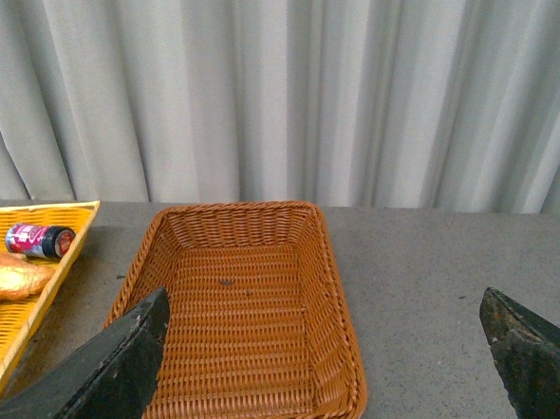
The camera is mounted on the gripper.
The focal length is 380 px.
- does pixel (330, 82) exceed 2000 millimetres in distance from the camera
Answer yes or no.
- no
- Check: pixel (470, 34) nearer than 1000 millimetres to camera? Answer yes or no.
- yes
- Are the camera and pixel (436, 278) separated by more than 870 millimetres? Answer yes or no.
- no
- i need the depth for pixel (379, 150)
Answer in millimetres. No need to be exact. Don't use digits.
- seven hundred one millimetres
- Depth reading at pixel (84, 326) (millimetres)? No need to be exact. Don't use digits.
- four hundred sixty-one millimetres
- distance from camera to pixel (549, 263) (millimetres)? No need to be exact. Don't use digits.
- five hundred seventy-three millimetres
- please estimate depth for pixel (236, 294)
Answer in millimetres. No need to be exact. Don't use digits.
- four hundred ninety-two millimetres
